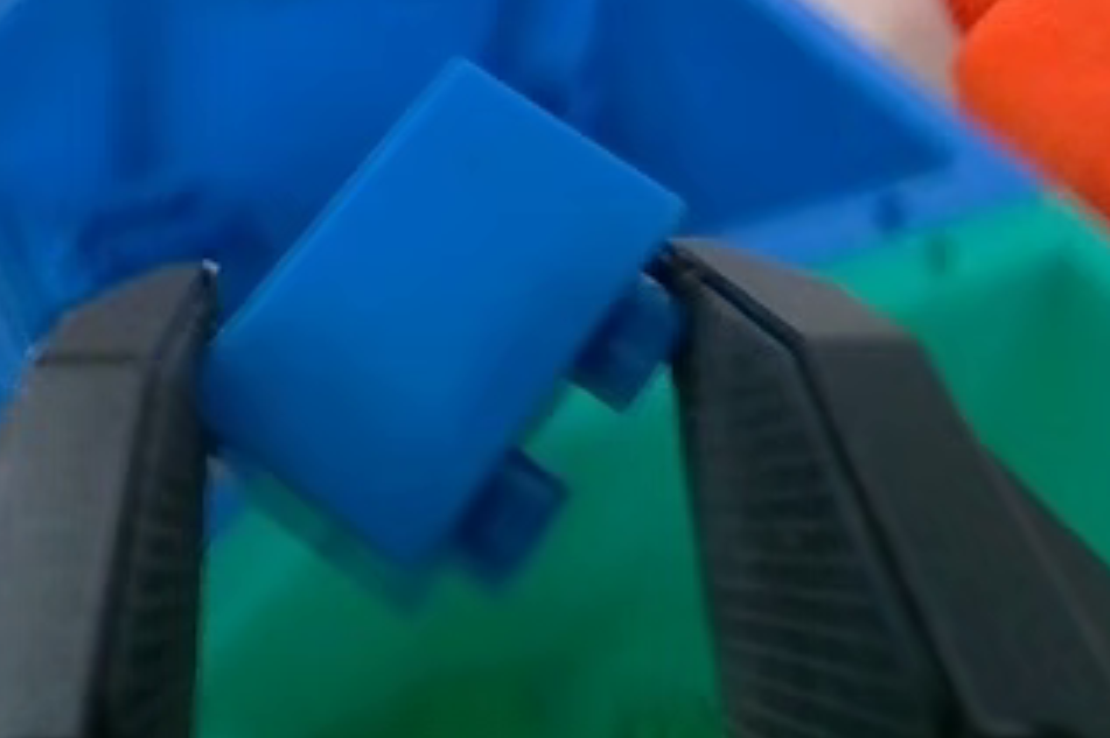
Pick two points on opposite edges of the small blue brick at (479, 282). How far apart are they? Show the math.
Actual span: about 3.2 cm
Endpoints: (325, 513), (578, 134)
Span in the image = sqrt((578 - 325)^2 + (513 - 134)^2) = 456 px
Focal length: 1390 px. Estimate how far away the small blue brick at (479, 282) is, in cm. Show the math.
Distance from the camera = focal length * actual span / span in the image = 1390 * 3.2 / 456 = 9.8 cm
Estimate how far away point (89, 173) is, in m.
0.280
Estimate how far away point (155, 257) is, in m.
0.299
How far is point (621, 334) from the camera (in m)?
0.096
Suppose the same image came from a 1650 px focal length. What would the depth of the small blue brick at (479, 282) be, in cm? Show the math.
Distance from the camera = focal length * actual span / span in the image = 1650 * 3.2 / 456 = 11.6 cm
